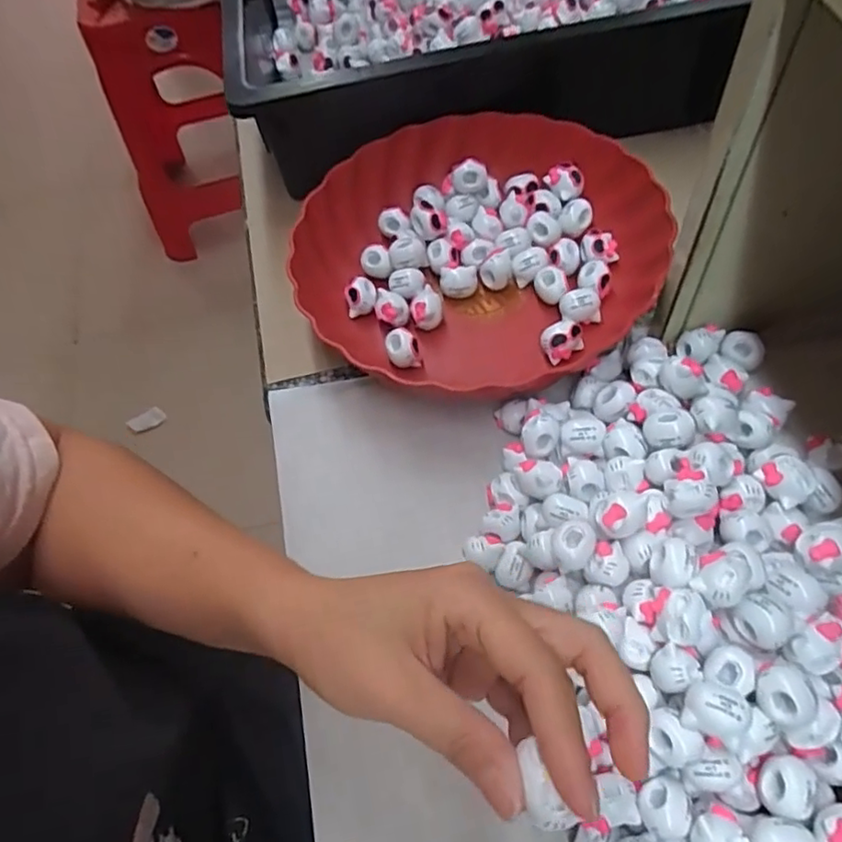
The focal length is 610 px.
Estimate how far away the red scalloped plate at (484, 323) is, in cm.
41.8
